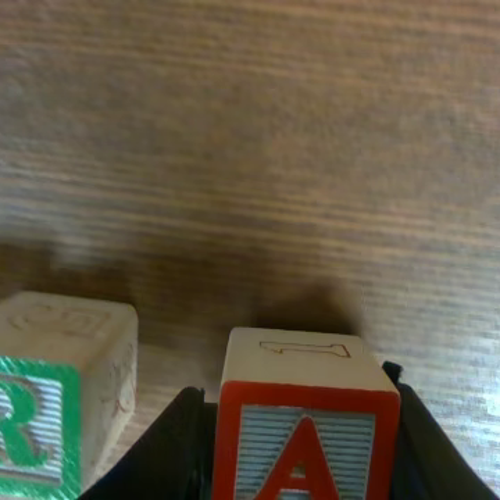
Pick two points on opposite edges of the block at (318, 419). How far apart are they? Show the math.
True size ≈ 3.0 cm
Opposite edges: (219, 412), (396, 425)
Size in the image = sqrt((396 - 219)^2 + (425 - 412)^2) = 177 px
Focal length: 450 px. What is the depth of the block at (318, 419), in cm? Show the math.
Distance from the camera = focal length * true size / size in the image = 450 * 3.0 / 177 = 7.6 cm
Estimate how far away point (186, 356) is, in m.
0.112
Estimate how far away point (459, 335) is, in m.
0.106
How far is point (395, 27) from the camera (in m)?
0.092
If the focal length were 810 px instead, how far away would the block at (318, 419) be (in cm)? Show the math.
Distance from the camera = focal length * true size / size in the image = 810 * 3.0 / 177 = 13.7 cm
